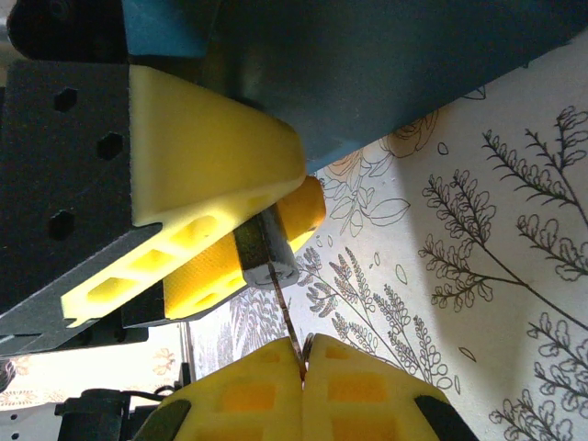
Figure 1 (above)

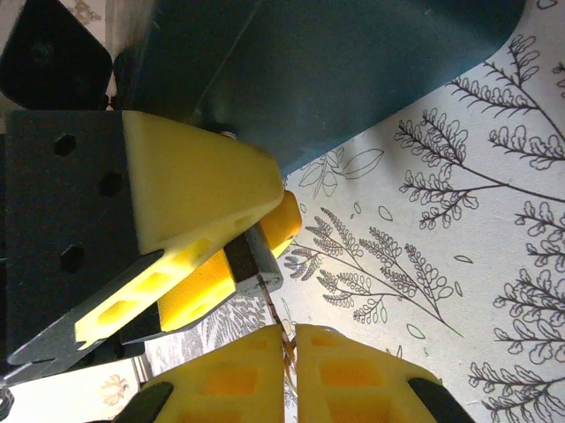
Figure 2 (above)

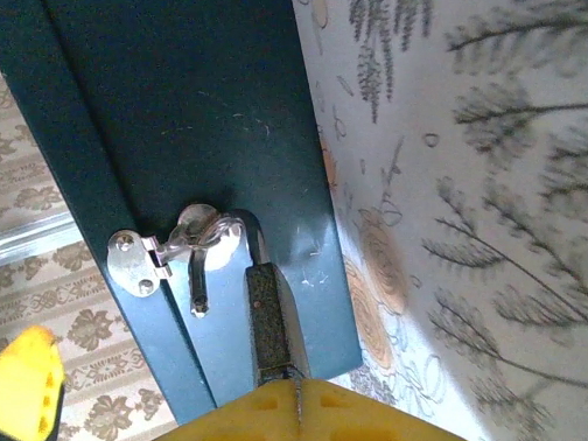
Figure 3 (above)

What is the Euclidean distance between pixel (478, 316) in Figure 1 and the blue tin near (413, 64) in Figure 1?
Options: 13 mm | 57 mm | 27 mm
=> 57 mm
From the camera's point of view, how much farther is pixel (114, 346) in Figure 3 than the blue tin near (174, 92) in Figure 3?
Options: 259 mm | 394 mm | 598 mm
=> 598 mm
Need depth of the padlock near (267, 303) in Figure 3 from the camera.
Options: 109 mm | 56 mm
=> 109 mm
